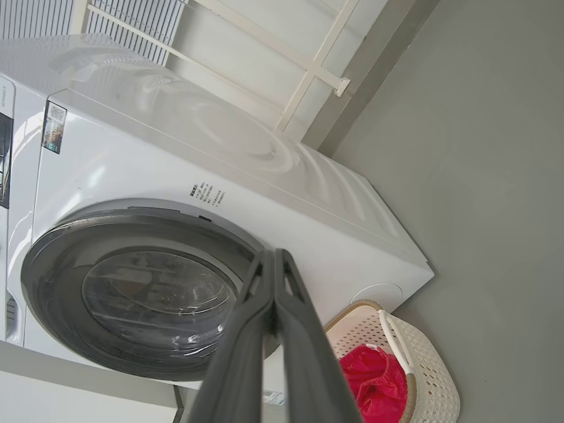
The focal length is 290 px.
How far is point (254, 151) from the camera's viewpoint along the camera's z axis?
0.616 m

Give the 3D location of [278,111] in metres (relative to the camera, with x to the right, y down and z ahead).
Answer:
(-0.024, -0.476, 1.430)

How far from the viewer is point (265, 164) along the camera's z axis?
1.924ft

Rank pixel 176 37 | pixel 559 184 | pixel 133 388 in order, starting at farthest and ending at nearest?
1. pixel 133 388
2. pixel 176 37
3. pixel 559 184

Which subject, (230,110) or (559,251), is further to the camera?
(230,110)

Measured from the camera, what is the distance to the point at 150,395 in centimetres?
176.4

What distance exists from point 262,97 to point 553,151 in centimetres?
112.8

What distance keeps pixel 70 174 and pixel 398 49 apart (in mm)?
1169

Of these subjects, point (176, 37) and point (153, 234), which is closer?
point (153, 234)

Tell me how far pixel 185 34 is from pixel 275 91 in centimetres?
44.7

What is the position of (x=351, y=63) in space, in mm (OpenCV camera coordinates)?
(310, -666, 1374)

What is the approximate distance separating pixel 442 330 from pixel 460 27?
34.79 inches

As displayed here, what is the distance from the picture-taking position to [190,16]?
1.218m

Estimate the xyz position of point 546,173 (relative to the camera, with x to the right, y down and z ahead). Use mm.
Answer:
(455, -65, 515)

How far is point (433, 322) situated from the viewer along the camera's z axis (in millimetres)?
571

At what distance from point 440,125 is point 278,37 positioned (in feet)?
2.759

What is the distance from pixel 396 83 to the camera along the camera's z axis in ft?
3.629

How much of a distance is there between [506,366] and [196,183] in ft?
1.815

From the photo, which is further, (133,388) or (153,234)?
(133,388)

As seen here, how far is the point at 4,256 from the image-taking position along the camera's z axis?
1.526 feet

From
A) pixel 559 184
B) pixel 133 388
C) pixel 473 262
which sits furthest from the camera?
pixel 133 388

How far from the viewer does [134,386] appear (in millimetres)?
1746

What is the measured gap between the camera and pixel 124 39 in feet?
3.856
